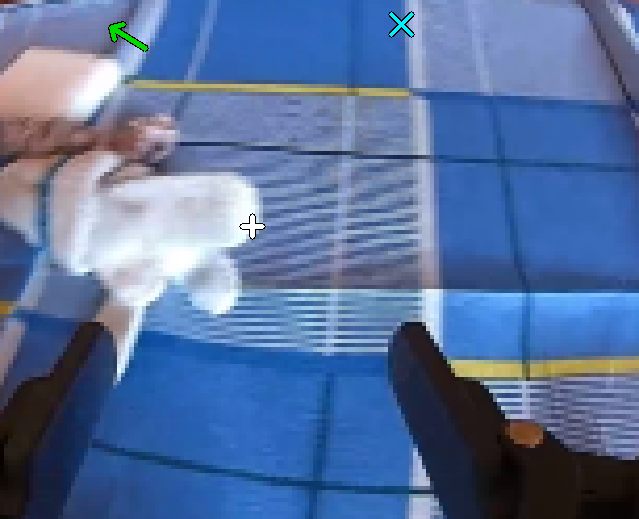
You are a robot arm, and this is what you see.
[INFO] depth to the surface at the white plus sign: 182 mm
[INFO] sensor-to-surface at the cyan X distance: 290 mm
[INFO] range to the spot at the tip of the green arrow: 316 mm
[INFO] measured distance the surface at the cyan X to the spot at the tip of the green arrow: 203 mm
